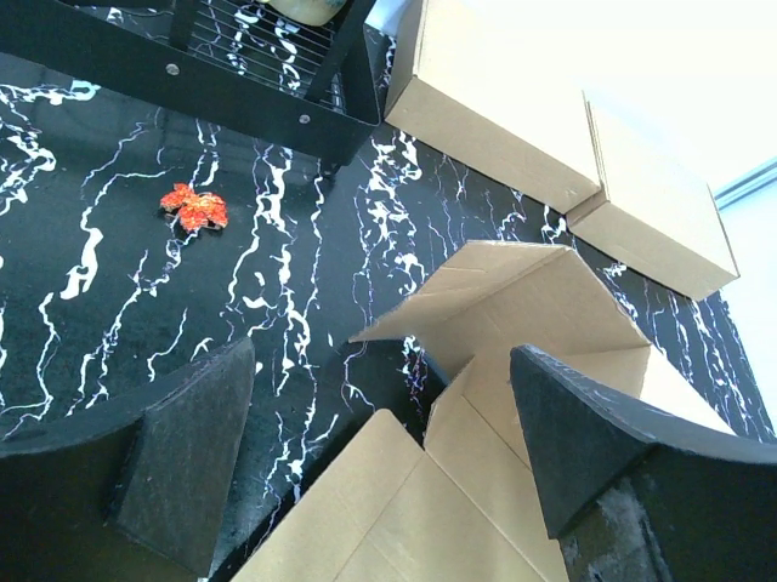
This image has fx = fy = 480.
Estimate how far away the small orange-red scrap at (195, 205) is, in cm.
34.8
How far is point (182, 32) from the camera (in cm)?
29.7
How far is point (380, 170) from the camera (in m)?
0.464
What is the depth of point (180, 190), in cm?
34.2
